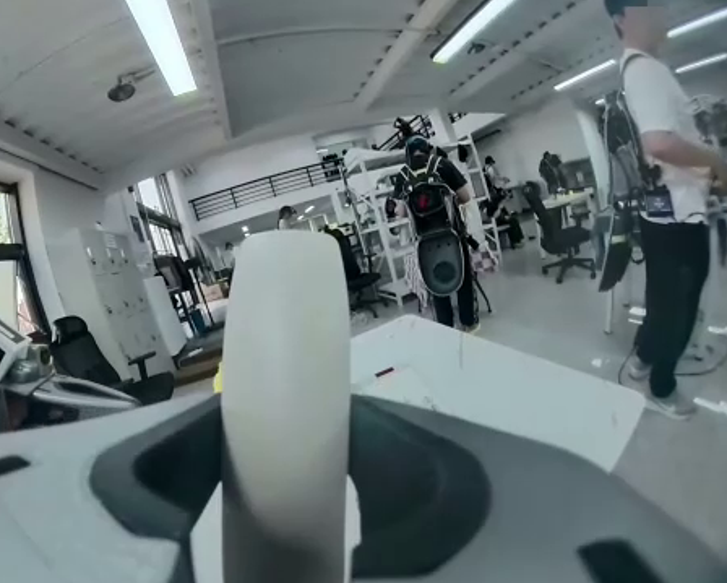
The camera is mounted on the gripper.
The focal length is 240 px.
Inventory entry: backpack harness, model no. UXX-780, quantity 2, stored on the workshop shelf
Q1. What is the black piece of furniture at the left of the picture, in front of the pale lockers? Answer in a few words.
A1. A black office chair

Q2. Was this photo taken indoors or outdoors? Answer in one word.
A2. Indoors

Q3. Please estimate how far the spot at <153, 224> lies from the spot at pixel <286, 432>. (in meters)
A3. 5.01 metres

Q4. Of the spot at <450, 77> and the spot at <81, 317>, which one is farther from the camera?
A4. the spot at <450, 77>

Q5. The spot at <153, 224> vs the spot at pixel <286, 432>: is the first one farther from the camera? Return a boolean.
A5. true

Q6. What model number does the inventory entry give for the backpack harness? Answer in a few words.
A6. UXX-780

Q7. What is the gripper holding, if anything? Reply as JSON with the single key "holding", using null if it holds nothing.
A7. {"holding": null}

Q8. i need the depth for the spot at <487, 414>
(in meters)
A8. 0.39 metres

